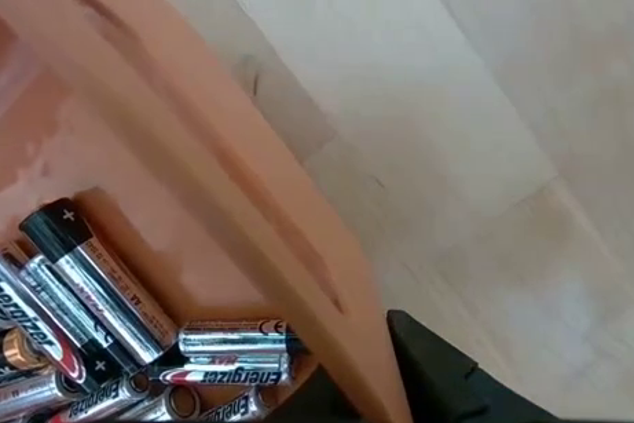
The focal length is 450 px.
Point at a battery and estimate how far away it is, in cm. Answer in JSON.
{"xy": [95, 274], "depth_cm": 13.1}
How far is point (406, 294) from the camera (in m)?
0.151
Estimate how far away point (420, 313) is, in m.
0.152
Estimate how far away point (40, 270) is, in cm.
13.0
